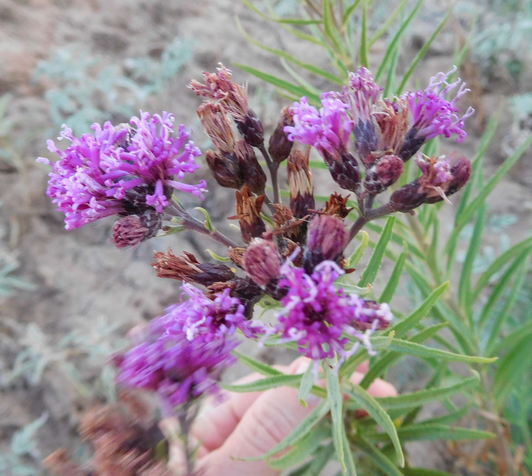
Question: So how far away from us is the narrow green leaf near [434, 434] in this picture?
Answer: about 13.6 cm

Question: So how far away from us is the lance-shaped leaf near [426, 395] in this picture?
Answer: about 11.6 cm

Question: So how far away from us is the purple floret near [122, 170] in this picture?
Answer: about 9.9 cm

Question: So how far away from us is the purple flower cluster near [378, 118] in this picture?
Answer: about 10.1 cm

Question: So how far away from us is the brown withered florets near [190, 269] in this picture?
Answer: about 10.1 cm

Question: What is the longest measurement of the purple flower cluster near [378, 118]?
Answer: about 4.1 cm

Question: gripper aperture needed for the brown withered florets near [190, 269]?
Answer: about 0.6 cm

